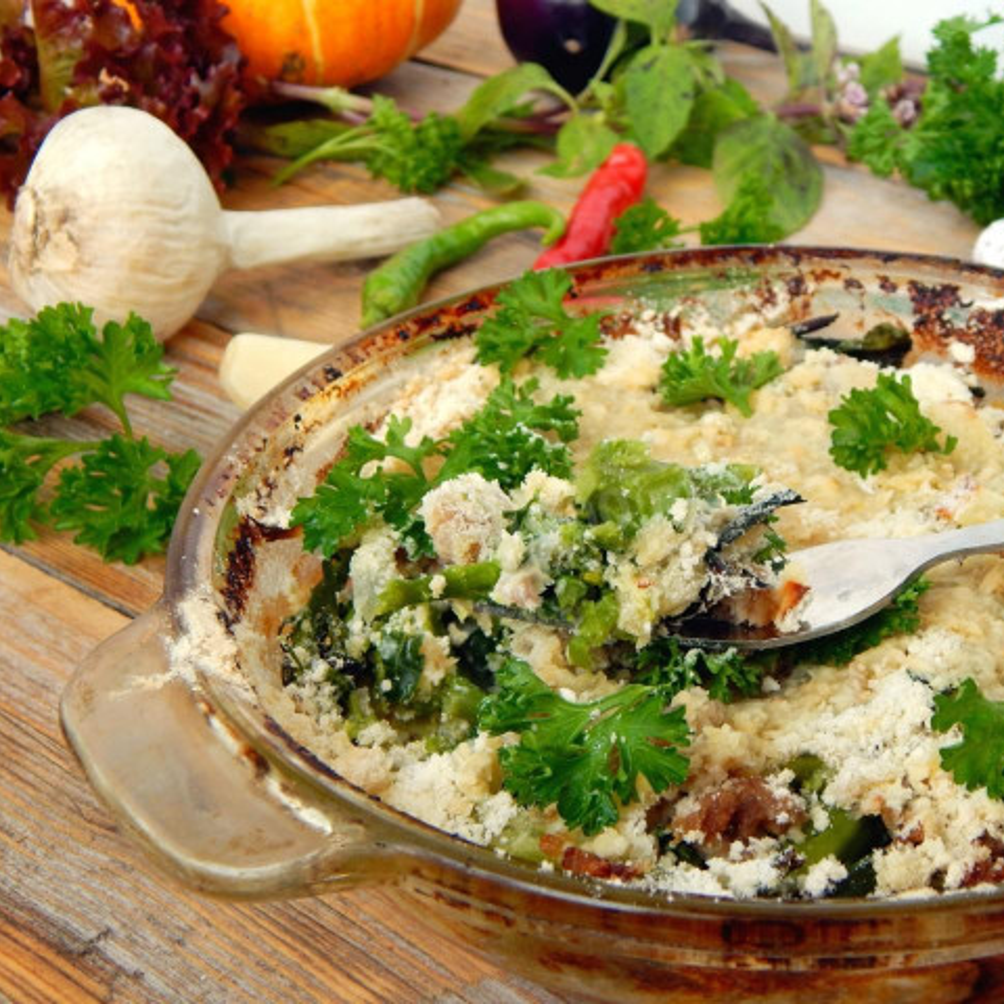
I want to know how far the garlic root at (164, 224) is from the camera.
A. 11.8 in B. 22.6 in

B

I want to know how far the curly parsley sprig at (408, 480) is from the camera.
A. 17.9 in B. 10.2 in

A

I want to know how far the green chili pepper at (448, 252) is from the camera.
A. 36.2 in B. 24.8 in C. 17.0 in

B

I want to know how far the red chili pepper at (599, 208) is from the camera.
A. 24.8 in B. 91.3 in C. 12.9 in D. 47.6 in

A

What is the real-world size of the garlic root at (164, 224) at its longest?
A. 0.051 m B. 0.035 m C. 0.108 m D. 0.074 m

C

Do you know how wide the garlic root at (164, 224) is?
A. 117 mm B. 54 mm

B

